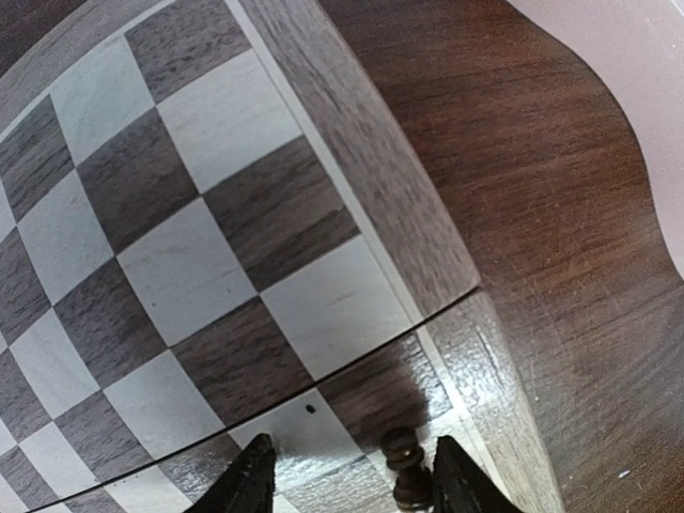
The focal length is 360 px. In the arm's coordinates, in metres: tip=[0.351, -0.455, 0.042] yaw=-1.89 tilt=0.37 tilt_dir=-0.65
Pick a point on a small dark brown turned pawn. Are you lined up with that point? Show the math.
Small dark brown turned pawn: pixel (404, 454)
Where the gripper would land: (353, 444)
Gap right in the image ≈ 0.014 m
Gap up in the image ≈ -0.002 m
Image right, in the arm's axes = (cos(yaw), sin(yaw)) = (cos(-1.89), sin(-1.89)) = (-0.314, -0.949)
Image up, in the arm's axes = (-sin(yaw), cos(yaw)) = (0.949, -0.314)
Move = gap right × image right + gap up × image up = 0.014 × (-0.314, -0.949) + (-0.002) × (0.949, -0.314) = (-0.006, -0.013) m
Goal = tip + move = (0.351, -0.455) + (-0.006, -0.013) = (0.345, -0.468) m
Length of the move = √((-0.006)² + (-0.013)²) = 0.014 m
Lined up (within 0.02 m)? 0.014 < 0.02, so yes
